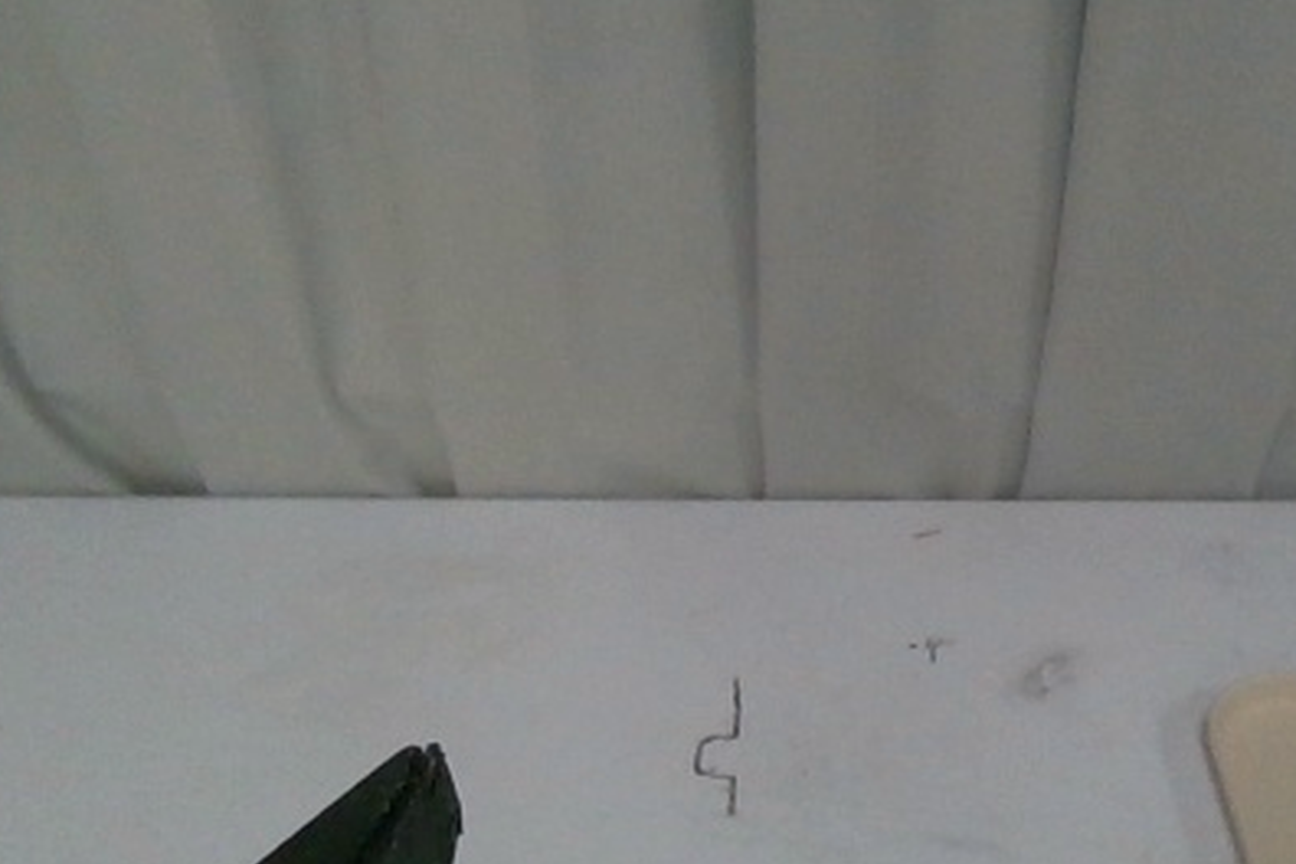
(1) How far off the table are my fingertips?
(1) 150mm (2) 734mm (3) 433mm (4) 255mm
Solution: 4
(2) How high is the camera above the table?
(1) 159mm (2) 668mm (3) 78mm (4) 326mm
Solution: 4
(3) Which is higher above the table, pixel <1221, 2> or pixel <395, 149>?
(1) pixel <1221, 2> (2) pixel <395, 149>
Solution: 1
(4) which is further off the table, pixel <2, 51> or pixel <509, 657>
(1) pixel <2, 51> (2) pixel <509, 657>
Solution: 1
